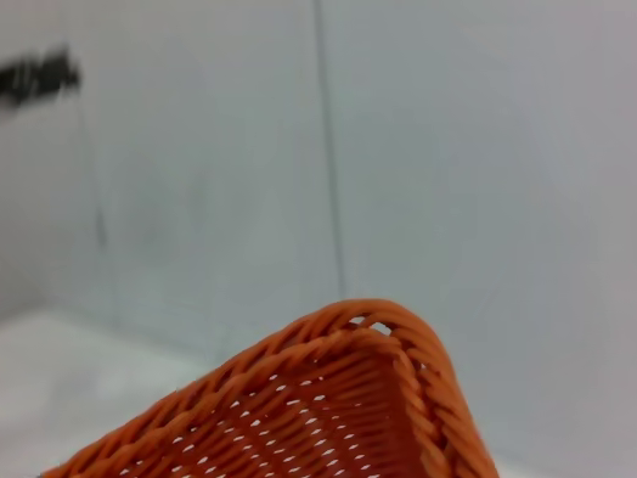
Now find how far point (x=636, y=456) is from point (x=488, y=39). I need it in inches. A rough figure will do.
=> They're about 13 inches apart.
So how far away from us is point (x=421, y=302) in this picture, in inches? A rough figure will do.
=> Approximately 25 inches.
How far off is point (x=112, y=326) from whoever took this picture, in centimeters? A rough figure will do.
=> Close to 98 centimeters.
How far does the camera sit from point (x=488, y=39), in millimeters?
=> 523 millimeters, roughly.
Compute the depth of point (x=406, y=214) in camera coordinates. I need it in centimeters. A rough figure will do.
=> About 61 centimeters from the camera.
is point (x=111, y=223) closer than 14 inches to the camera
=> nope
